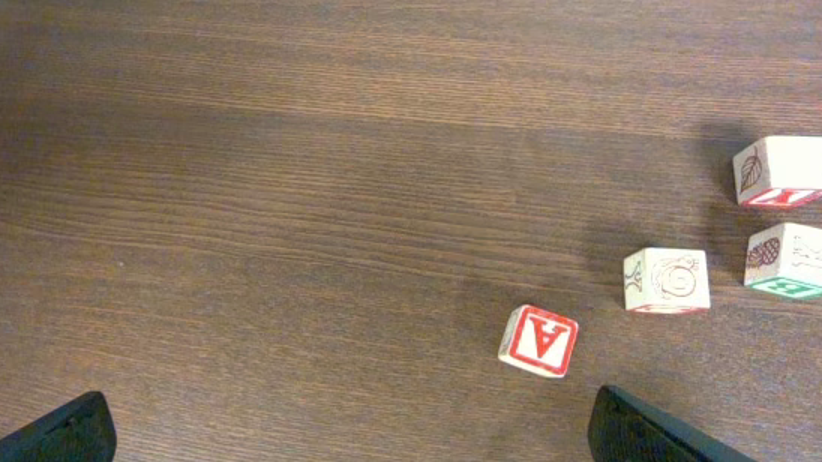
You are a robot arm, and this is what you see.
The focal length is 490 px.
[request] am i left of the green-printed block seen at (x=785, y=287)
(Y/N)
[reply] Y.
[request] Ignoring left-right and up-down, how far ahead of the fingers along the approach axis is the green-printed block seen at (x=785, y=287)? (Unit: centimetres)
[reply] About 15.6 centimetres along the axis.
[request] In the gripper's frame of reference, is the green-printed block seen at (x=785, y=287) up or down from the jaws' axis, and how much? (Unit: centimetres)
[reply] The gripper should go 6.4 centimetres down.
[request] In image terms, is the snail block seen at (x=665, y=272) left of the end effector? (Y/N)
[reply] N.
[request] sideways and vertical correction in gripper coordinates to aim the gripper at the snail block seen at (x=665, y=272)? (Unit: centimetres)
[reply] It's 16.7 centimetres right and 5.5 centimetres down.
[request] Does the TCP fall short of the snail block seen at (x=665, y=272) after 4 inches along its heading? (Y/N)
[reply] Y.
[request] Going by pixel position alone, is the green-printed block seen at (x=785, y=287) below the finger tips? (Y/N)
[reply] N.
